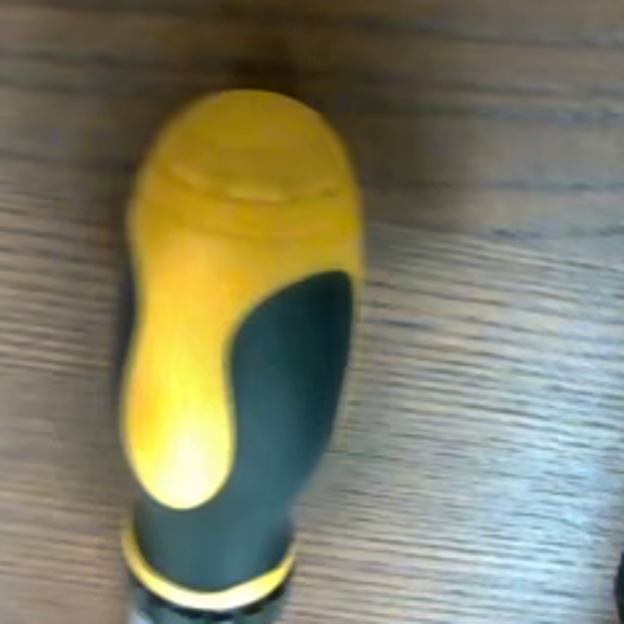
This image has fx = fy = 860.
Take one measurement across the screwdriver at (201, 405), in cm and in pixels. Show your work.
Real size: about 2.5 cm
Endpoints: (122, 401), (335, 414)
Size in the image = sqrt((335 - 122)^2 + (414 - 401)^2) = 213 px
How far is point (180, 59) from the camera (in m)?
0.11
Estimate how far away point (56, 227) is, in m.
0.12
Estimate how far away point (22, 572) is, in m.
0.15
